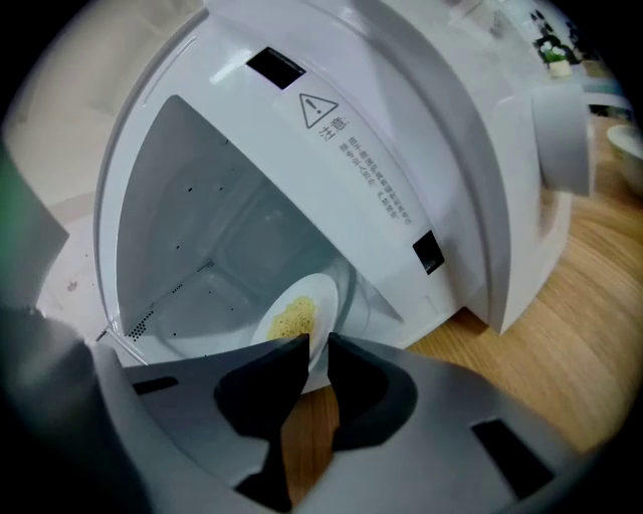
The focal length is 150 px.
Q: Let me know the depth of the point at column 249, row 135.
A: 42 millimetres
Q: I want the depth gap: how far behind the point at column 347, row 141 is the point at column 374, row 273?
A: 24 millimetres
Q: Looking at this photo, what's the depth of the point at column 227, row 196?
A: 208 millimetres
Q: Farther one, the point at column 269, row 196 or the point at column 257, row 304?
A: the point at column 257, row 304
Q: From this vantage point, how far off is the point at column 212, row 279?
A: 306 millimetres
Q: distance from the point at column 212, row 279 to the point at column 269, row 196?
A: 230 millimetres
Q: What is the Euclidean distance between the point at column 347, row 141 and the point at column 374, row 273?
A: 55 millimetres
